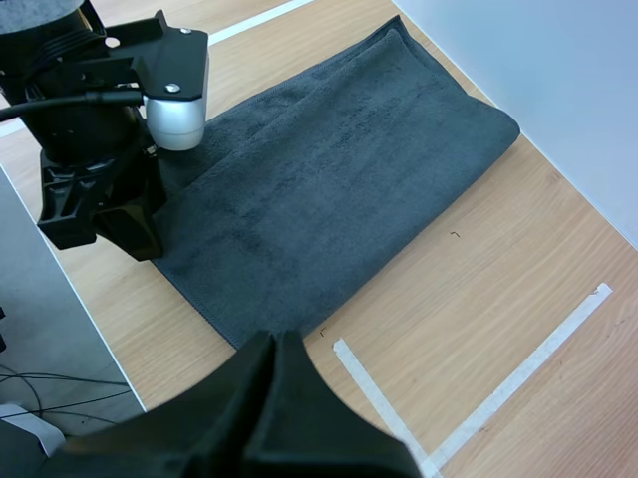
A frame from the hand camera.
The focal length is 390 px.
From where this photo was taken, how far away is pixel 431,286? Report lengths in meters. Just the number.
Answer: 0.348
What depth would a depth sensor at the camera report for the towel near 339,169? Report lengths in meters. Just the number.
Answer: 0.374
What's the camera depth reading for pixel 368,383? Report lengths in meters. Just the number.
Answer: 0.311
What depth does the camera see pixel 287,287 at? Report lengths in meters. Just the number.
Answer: 0.327
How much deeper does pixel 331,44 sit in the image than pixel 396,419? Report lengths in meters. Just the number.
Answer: 0.124
